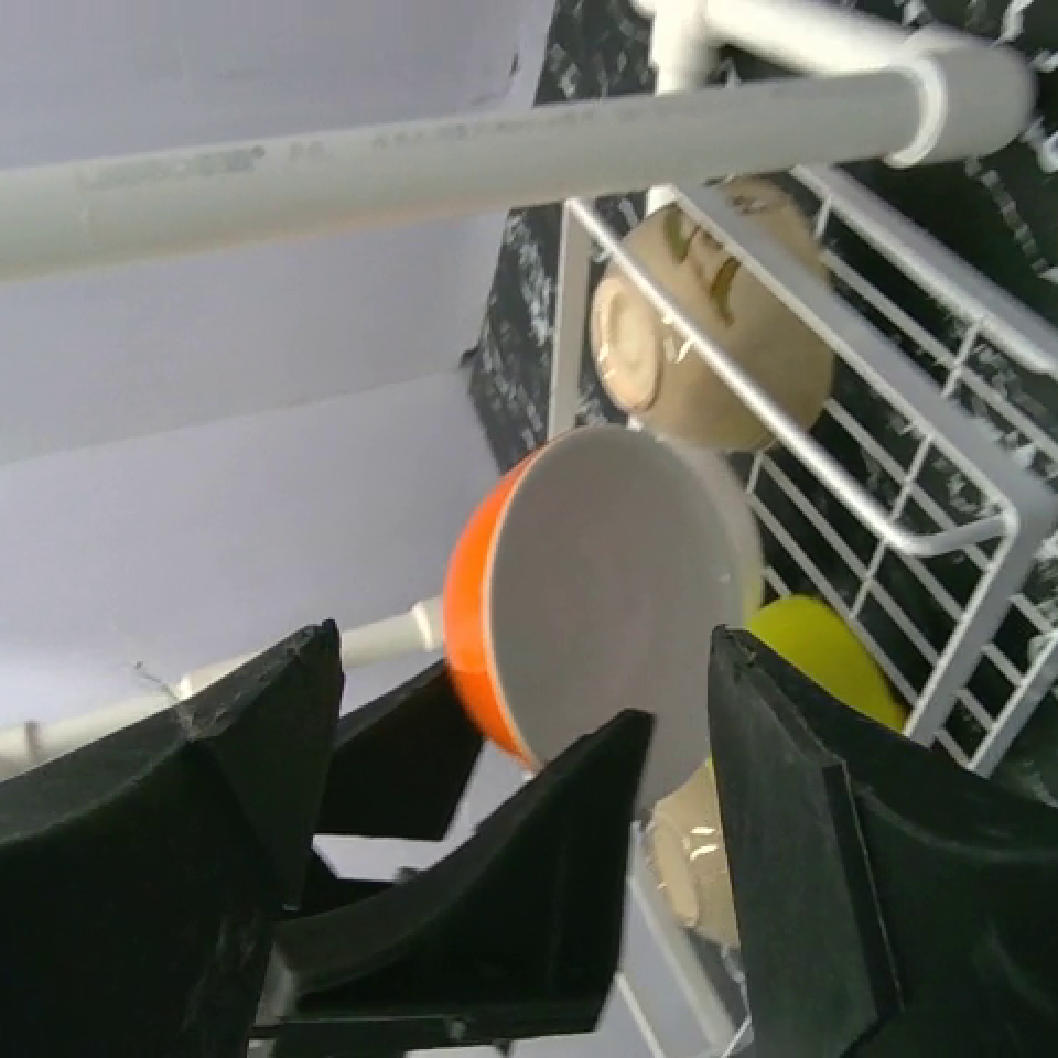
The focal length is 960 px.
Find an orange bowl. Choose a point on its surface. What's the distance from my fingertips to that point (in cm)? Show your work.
Where the fingertips would meet: pixel (517, 652), depth ~ 14.9 cm
Orange bowl: pixel (596, 571), depth ~ 27.6 cm
Forward = object depth - fingertip depth = 27.6 - 14.9 = 12.7 cm
Right of the fingertips ~ 1.6 cm
Down from the fingertips ~ -0.8 cm
Straight-line distance = sqrt(forward**2 + right**2 + down**2) = sqrt(12.7**2 + 1.6**2 + (-0.8)**2) = 12.8 cm
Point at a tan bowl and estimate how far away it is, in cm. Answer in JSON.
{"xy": [660, 384], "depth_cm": 38.3}
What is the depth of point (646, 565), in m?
0.289
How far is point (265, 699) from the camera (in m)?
0.112
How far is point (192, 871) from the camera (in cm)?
8.9
